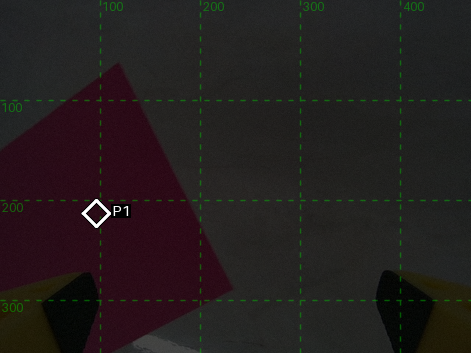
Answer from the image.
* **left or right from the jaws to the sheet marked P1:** left
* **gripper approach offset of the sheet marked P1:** 4.5 inches
